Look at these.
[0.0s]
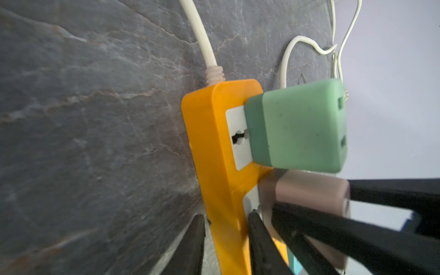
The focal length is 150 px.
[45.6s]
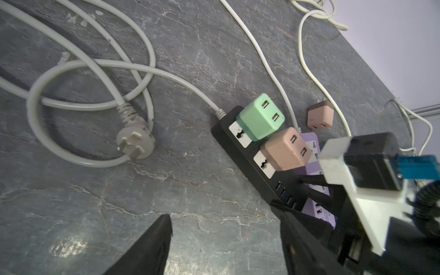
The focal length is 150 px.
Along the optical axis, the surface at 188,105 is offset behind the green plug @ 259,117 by two inches.
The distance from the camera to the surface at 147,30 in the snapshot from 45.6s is eight inches.
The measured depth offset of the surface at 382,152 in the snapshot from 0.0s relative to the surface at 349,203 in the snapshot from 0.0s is twelve inches.
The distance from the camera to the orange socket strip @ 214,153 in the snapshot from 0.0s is three inches.
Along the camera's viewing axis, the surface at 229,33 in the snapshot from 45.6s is eleven inches out.
